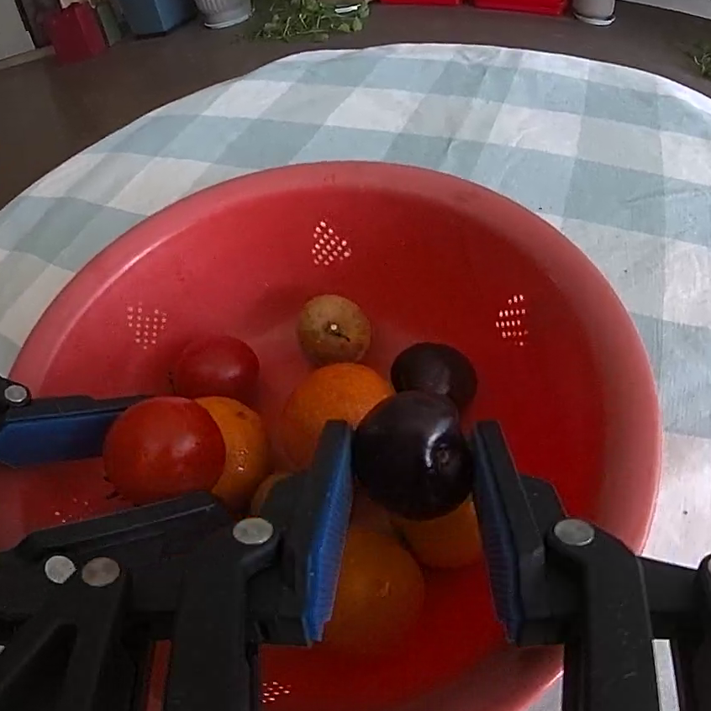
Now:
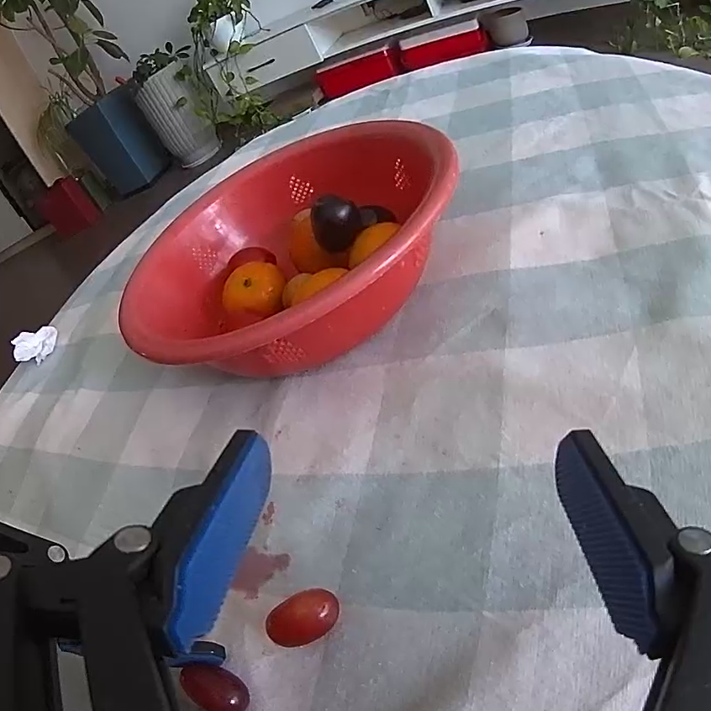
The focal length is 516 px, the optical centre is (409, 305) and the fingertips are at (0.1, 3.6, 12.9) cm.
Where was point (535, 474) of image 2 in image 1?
out of view
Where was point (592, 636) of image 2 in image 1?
out of view
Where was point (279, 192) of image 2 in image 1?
[294, 235]
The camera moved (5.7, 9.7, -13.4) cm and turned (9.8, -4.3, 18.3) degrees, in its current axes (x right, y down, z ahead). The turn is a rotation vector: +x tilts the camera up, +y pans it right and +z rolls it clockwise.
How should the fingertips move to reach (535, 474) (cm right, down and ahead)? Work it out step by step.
Match in image 1: out of view, so can't triangulate
Depth ≈ 17.0 cm
Right of the camera ≈ 4.4 cm
Down from the camera ≈ 5.9 cm
From the fingertips = (right, down, depth) - fingertips = (4.4, 5.9, 17.0) - (0.1, 3.6, 12.9) = (4.3, 2.3, 4.1) cm
Is that point where the fingertips would close? no
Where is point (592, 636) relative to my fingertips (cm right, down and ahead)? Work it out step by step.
Match in image 1: out of view, so can't triangulate
Depth ≈ 12.2 cm
Right of the camera ≈ 5.4 cm
Down from the camera ≈ 9.7 cm
From the fingertips = (right, down, depth) - fingertips = (5.4, 9.7, 12.2) - (0.1, 3.6, 12.9) = (5.3, 6.1, -0.7) cm
Is that point where the fingertips would close? no
